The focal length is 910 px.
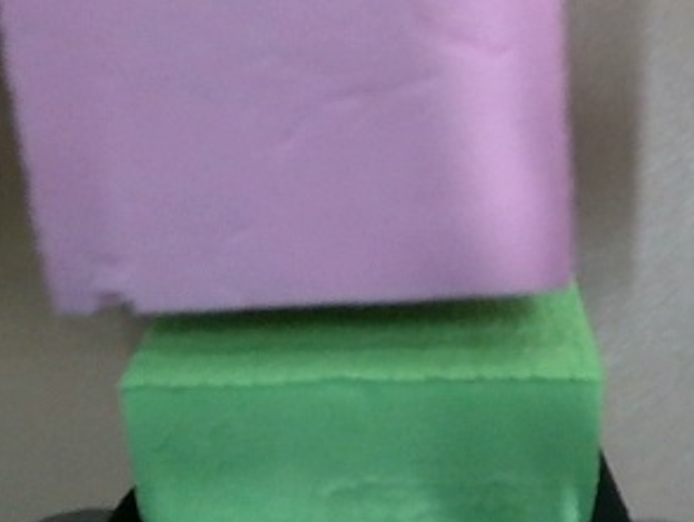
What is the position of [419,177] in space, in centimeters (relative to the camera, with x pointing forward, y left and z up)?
(10.5, -0.8, 1.0)

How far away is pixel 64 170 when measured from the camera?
0.109 meters

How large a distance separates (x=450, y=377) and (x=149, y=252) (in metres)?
0.039

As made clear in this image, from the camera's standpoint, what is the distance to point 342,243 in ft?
0.357

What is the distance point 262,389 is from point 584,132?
7.5 cm

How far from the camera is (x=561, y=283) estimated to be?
0.364 feet

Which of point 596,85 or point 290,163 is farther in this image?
point 596,85

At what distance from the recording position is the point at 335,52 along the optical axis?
10.0cm

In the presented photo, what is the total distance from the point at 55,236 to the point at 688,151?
0.104 m

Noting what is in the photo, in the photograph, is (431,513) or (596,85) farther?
(596,85)

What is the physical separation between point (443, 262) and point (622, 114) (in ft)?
0.203

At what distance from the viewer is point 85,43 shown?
10.3 cm

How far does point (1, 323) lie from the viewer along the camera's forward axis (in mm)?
180

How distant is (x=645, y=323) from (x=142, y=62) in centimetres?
10.6

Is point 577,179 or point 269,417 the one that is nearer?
point 269,417

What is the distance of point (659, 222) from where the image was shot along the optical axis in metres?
0.159

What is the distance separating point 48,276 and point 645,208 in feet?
0.326

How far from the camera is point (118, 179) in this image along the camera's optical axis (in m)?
0.109

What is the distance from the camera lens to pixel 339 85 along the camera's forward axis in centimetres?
10.2

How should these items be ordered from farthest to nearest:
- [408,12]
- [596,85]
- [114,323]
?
[114,323]
[596,85]
[408,12]

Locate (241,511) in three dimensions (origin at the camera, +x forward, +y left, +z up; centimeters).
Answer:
(12.1, 1.3, -3.1)

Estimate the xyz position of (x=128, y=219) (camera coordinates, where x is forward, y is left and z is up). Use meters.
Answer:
(0.111, 0.025, 0.005)

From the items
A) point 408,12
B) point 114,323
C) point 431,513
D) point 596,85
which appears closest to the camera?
point 408,12
